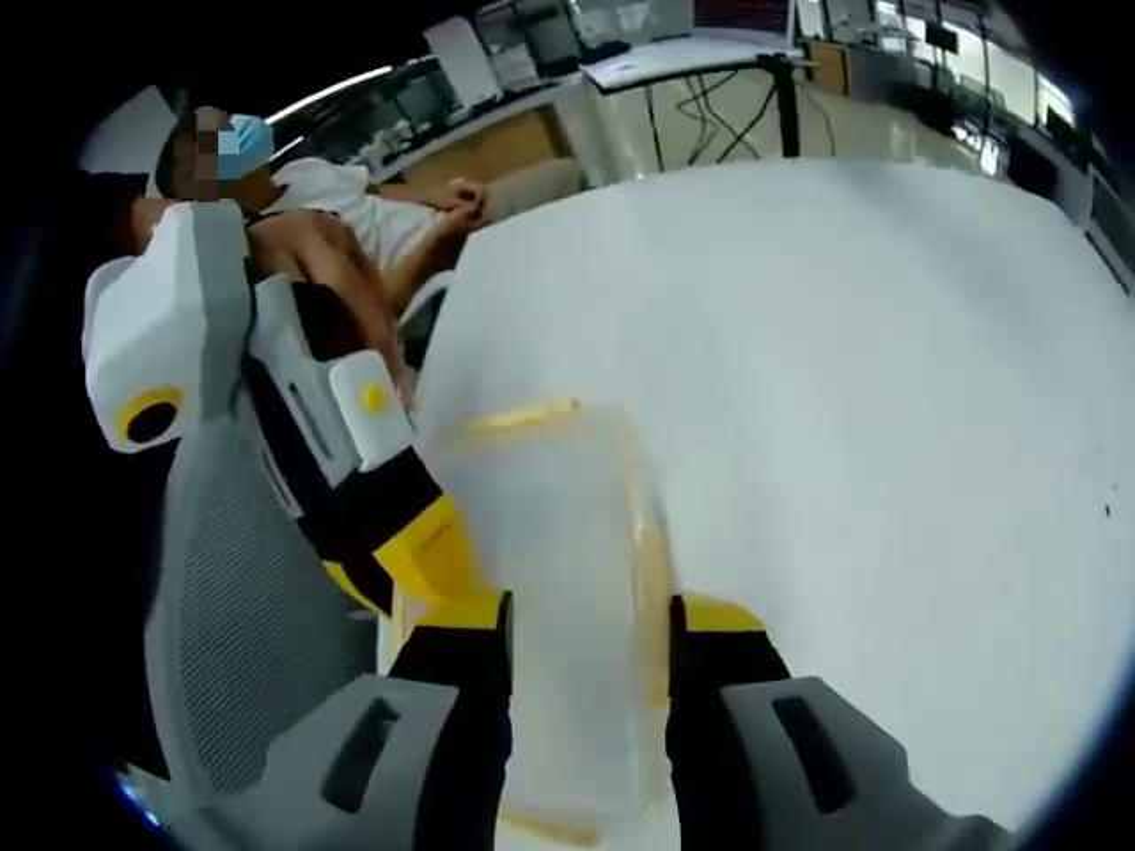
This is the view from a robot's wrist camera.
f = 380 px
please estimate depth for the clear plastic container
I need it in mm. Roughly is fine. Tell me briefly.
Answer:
216 millimeters.
